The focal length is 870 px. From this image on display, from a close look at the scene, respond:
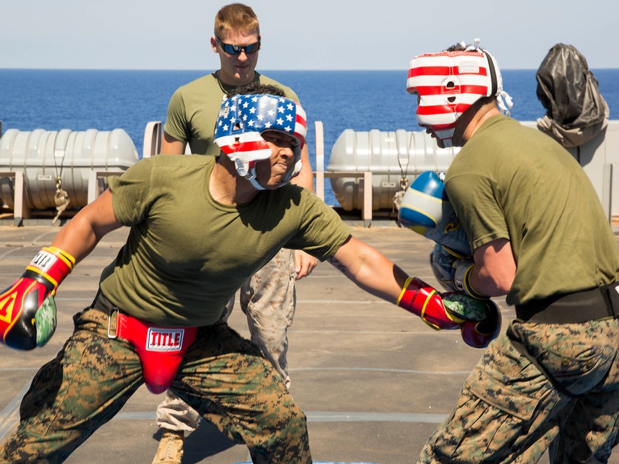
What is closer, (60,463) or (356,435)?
(60,463)

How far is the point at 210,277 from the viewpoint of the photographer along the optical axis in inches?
141

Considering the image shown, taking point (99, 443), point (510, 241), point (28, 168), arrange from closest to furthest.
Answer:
point (510, 241)
point (99, 443)
point (28, 168)

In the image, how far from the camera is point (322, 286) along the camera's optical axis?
8.83m

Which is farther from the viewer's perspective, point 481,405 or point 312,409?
point 312,409

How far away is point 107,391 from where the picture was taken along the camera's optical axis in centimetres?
356

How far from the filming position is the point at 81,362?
3532 millimetres

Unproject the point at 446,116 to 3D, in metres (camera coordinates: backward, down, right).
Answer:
(-3.59, -0.48, 0.56)

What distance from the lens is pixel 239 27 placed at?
16.4 feet

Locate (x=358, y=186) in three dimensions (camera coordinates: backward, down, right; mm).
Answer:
(-12164, -640, 679)

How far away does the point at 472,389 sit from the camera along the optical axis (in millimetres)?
3381

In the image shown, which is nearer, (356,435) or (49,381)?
(49,381)

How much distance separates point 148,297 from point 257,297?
4.62 feet

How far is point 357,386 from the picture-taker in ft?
19.3

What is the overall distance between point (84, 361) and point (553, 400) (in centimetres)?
187

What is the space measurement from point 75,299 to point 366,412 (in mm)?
3701

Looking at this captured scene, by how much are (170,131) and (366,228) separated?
7.02 metres

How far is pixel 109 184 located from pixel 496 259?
1564 millimetres

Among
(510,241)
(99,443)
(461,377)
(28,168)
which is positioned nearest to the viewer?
(510,241)

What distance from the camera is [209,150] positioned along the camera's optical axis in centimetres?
502

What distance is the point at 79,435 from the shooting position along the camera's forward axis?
3.52 m

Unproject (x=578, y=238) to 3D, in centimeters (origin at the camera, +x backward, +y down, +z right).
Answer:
(-328, 2, 101)

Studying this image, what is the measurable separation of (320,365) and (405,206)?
2.80 m
